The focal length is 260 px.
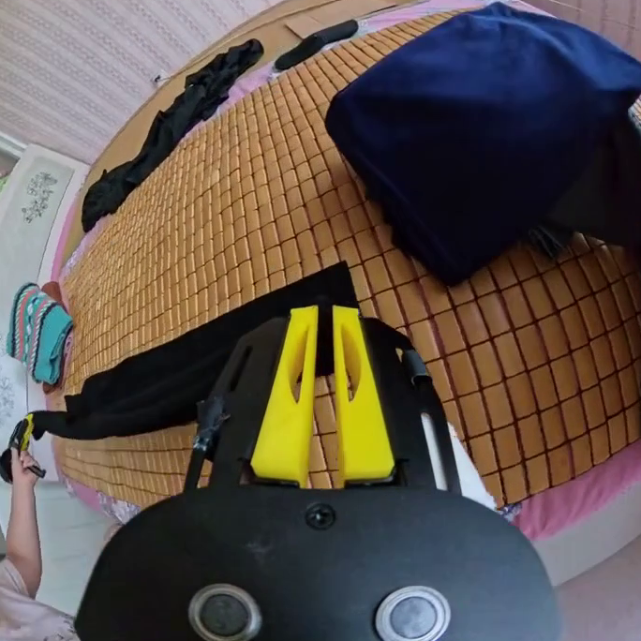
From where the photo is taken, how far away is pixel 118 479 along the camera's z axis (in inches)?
14.52

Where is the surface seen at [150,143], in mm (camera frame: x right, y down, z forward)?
(-453, -461, 520)

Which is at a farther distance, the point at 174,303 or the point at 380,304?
the point at 174,303

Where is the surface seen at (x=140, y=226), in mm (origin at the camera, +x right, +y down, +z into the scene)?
(-390, -199, 472)

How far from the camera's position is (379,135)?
174 mm

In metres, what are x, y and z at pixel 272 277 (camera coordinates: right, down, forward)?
(-0.053, -0.046, 0.283)

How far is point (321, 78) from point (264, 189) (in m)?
0.247

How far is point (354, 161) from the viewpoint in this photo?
0.659 ft

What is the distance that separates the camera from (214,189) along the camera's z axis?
0.369 meters

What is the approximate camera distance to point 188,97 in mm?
456

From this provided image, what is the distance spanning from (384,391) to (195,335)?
0.302 m

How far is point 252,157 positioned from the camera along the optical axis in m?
0.346

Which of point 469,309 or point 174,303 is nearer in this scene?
point 469,309

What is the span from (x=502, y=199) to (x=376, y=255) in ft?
0.401

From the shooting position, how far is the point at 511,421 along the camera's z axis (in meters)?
0.164

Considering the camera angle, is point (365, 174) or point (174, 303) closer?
point (365, 174)

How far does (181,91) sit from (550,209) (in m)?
1.081

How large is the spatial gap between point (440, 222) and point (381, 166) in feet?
0.212

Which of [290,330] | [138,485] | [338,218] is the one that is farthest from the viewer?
[138,485]

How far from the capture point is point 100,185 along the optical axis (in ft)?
2.082

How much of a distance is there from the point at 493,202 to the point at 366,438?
0.164 meters

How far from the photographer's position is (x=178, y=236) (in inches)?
15.16

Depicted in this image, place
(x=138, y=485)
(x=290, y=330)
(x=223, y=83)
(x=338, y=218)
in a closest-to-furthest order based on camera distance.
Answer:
(x=290, y=330), (x=338, y=218), (x=138, y=485), (x=223, y=83)
